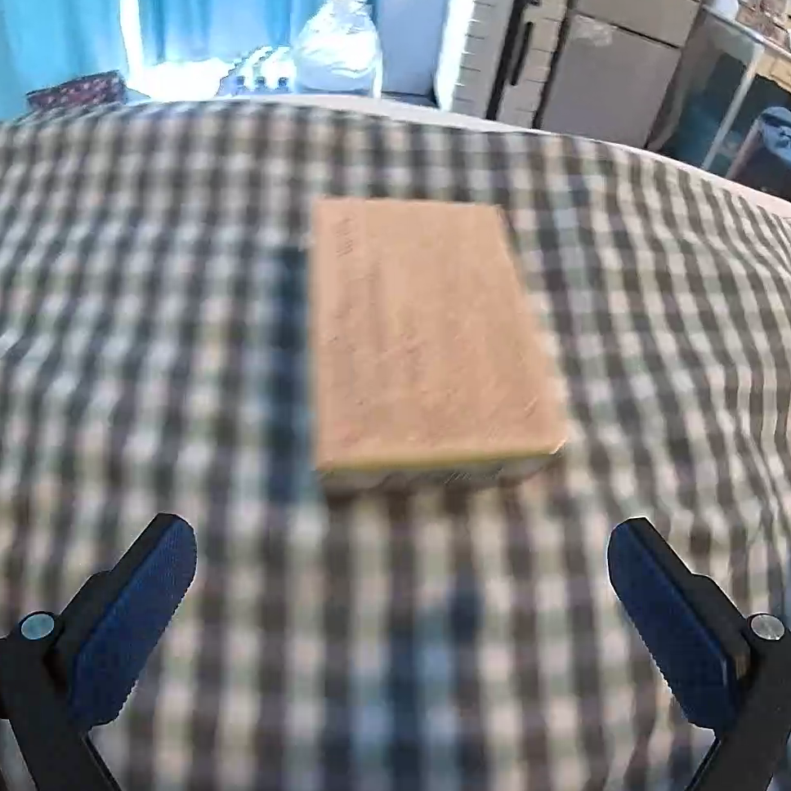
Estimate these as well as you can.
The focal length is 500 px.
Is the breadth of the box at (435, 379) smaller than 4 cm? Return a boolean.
False
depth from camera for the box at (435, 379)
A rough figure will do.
14 cm.
